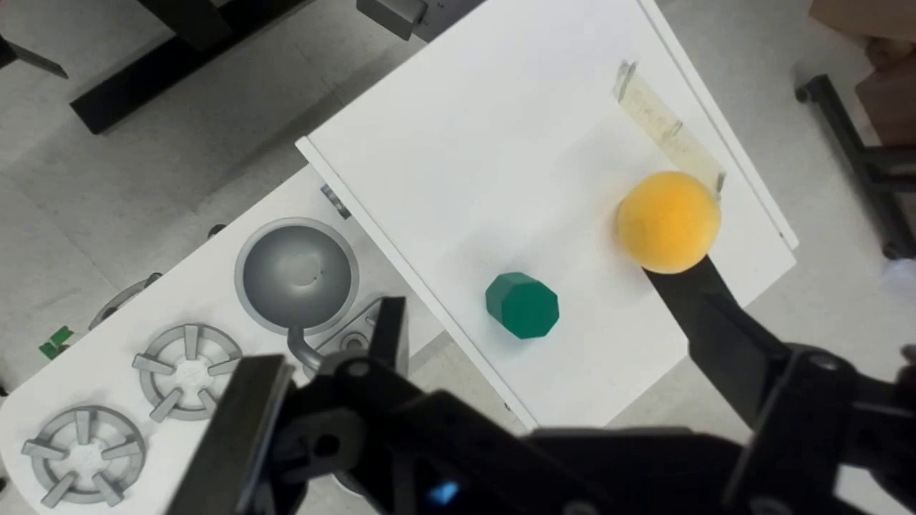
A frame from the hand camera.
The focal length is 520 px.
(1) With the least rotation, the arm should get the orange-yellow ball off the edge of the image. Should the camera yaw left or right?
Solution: Left.
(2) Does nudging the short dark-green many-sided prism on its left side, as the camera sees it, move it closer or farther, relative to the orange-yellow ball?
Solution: Closer.
